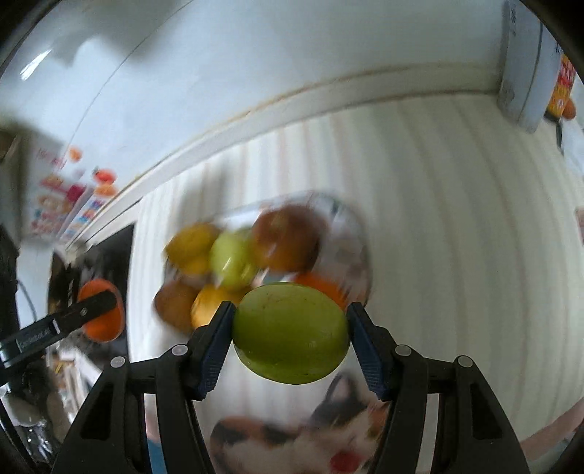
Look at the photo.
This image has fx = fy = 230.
Quick one: depth of the green apple near (290, 334)?
Options: 0.8 inches | 3.5 inches | 1.3 inches | 2.1 inches
3.5 inches
Quick one: depth of the cat near (310, 434)?
Options: 7.3 inches | 3.3 inches
7.3 inches
Quick one: depth of point (217, 105)?
Options: 10.1 inches | 4.8 inches
10.1 inches
Quick one: depth of point (121, 219)?
Options: 18.3 inches | 36.4 inches
18.3 inches
Quick one: depth of point (356, 313)?
Options: 28.2 inches | 14.5 inches | 3.9 inches | 7.5 inches
3.9 inches
Quick one: depth of point (327, 190)?
Options: 20.5 inches | 9.6 inches | 4.5 inches
9.6 inches
How far off is point (275, 301) from whoever took this picture?
Options: 3.9 inches | 6.5 inches
3.9 inches
Which of these two is further from the camera: point (275, 90), point (396, 288)?
Options: point (396, 288) | point (275, 90)
point (275, 90)
